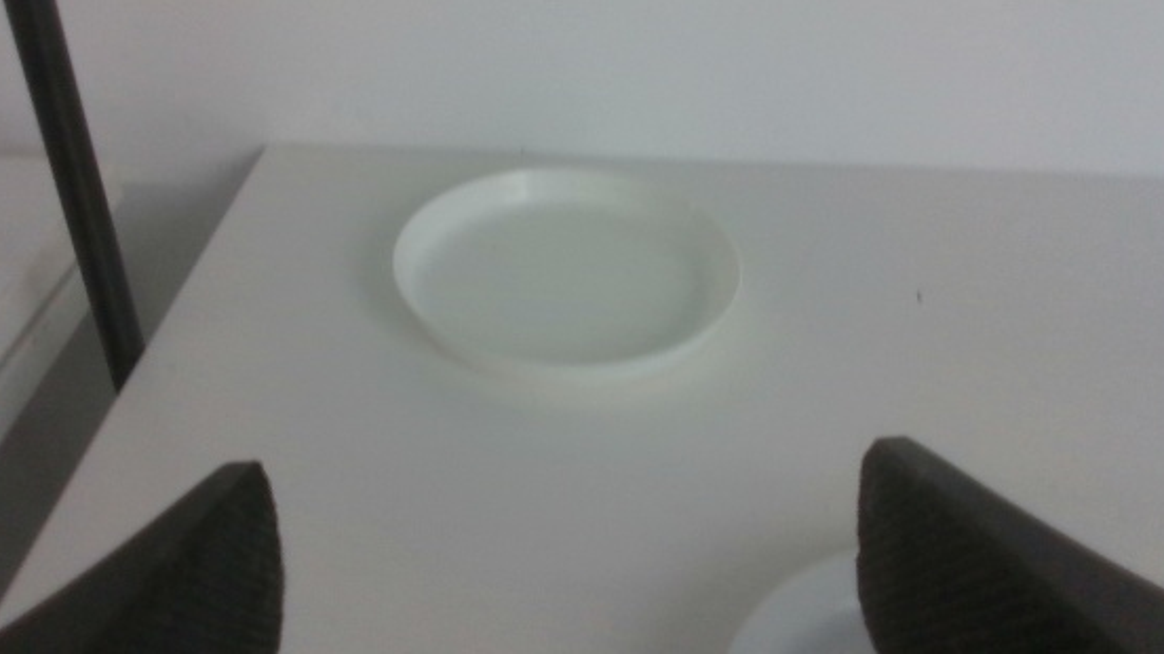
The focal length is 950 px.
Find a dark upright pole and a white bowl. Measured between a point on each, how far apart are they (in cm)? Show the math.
Dark upright pole: pixel (62, 127), depth ~ 39.9 cm
White bowl: pixel (568, 275), depth ~ 53.6 cm
Offset in the image plane ~ 22.1 cm
Depth offset = 53.6 - 39.9 = 13.7 cm
Total distance = sqrt(offset in the image plane**2 + depth offset**2) = sqrt(22.1**2 + 13.7**2) = 26.0 cm
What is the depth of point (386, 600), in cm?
35.7
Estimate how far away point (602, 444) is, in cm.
42.7
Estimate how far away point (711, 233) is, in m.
0.56
